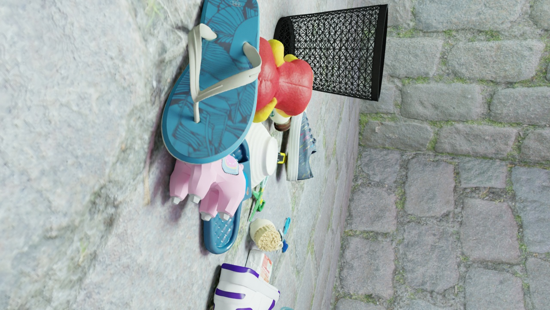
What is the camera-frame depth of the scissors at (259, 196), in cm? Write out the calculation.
Edge pixels: (267, 176), (248, 221)
Real size parallel to the image plane ≈ 10.9 cm
Apparent size = √((267 - 248)² + (221 - 176)²) = 49 px
Focal length ≈ 390 px
Distance = focal length × real size / apparent size = 390 × 10.9 / 49 = 86.8 cm
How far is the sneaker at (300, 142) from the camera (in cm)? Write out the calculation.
Edge pixels: (303, 111), (301, 180)
Real size parallel to the image plane ≈ 18.8 cm
Apparent size = √((303 - 301)² + (180 - 111)²) = 69 px
Distance = focal length × real size / apparent size = 390 × 18.8 / 69 = 106.3 cm
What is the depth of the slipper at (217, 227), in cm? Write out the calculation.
Edge pixels: (247, 142), (209, 252)
Real size parallel to the image plane ≈ 19.4 cm
Apparent size = √((247 - 209)² + (252 - 142)²) = 116 px
Distance = focal length × real size / apparent size = 390 × 19.4 / 116 = 65.2 cm
